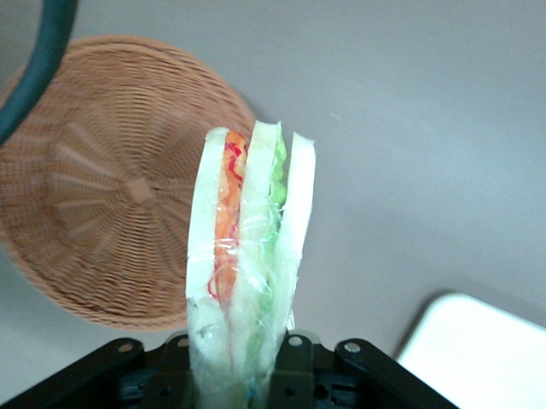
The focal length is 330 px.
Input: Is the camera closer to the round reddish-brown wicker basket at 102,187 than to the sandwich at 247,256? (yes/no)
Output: no
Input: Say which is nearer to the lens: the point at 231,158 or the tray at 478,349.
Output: the point at 231,158
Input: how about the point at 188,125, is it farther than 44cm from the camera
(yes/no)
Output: no
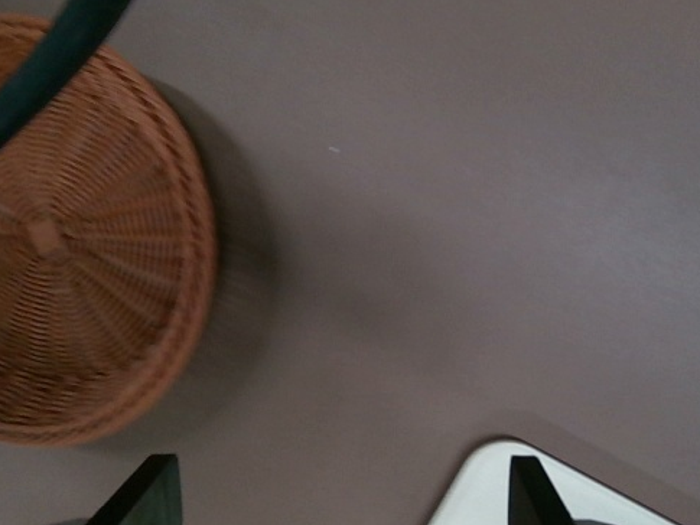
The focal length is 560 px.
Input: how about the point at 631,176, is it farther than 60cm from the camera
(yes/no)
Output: no
